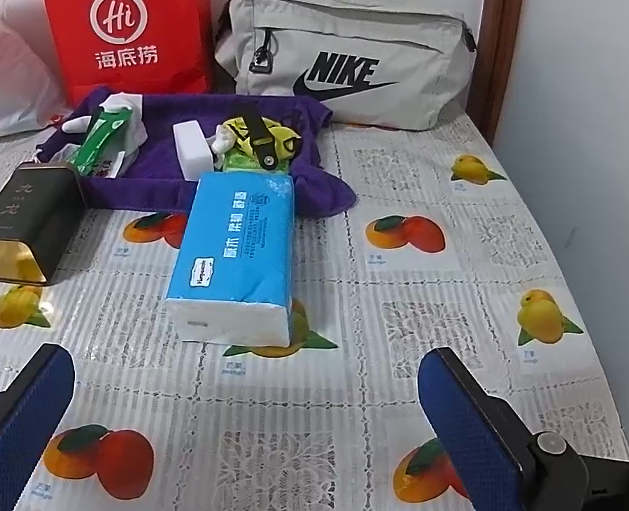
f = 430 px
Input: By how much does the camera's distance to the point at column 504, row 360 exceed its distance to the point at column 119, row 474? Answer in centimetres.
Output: Around 8.7 cm
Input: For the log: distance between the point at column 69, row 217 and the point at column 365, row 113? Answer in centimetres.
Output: Around 40.2 cm
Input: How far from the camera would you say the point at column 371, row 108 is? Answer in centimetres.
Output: Around 56.5 cm
